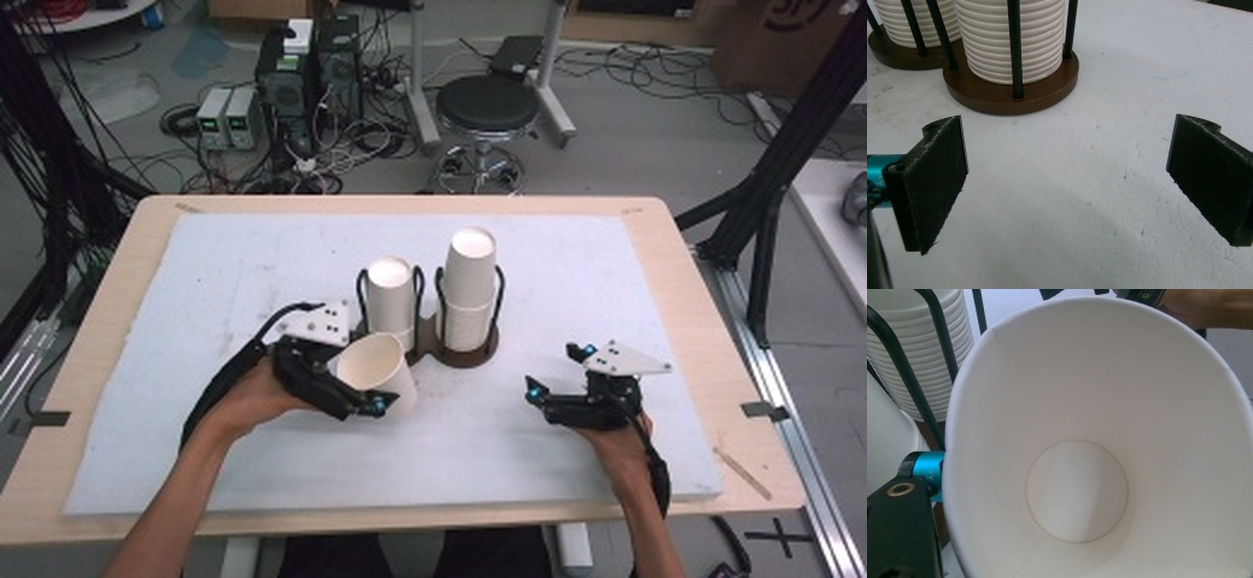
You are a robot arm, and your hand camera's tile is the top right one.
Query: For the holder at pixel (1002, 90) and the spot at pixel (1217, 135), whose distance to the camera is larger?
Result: The holder at pixel (1002, 90).
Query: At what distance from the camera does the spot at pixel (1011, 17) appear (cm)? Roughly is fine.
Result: Roughly 14 cm.
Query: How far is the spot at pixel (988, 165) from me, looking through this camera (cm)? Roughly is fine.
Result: Roughly 15 cm.
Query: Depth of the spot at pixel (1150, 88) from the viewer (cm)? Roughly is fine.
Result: Roughly 21 cm.
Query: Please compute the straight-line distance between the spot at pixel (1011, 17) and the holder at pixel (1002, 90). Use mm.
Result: Roughly 54 mm.
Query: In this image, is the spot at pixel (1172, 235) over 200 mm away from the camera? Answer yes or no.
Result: No.
